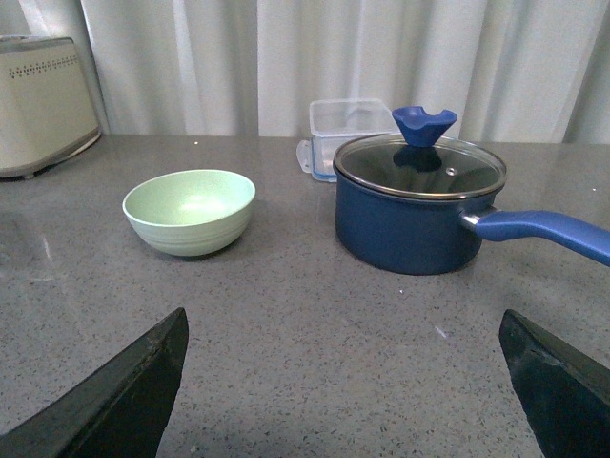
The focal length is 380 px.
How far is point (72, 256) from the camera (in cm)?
39.6
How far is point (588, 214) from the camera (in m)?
0.477
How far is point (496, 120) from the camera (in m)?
0.727
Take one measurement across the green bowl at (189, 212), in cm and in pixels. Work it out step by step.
Actual size ≈ 12.2 cm
Edge pixels: (124, 212), (251, 212)
Apparent size = 251 − 124 = 127 px
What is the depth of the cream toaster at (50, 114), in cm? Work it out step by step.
Actual size ≈ 20.1 cm
Edge pixels: (50, 37), (50, 164)
Apparent size = 164 − 37 = 127 px
Depth = focal length × actual size ÷ apparent size = 380 × 20.1 ÷ 127 = 60.1 cm
